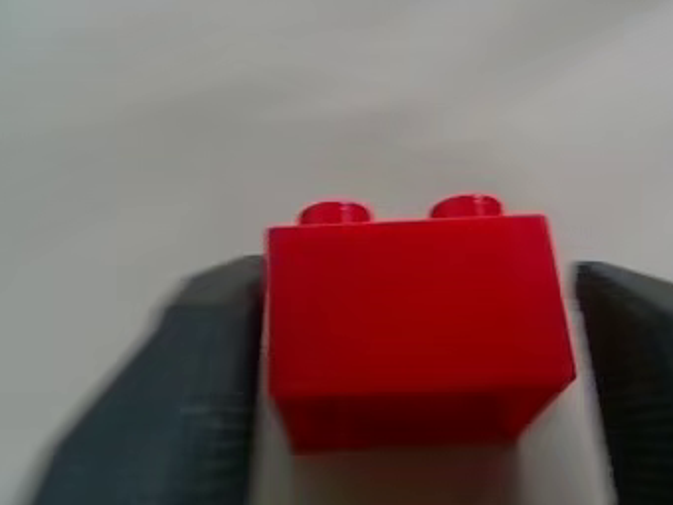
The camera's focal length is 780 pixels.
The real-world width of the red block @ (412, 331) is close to 3.4 cm.
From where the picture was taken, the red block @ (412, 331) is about 8.9 cm away.
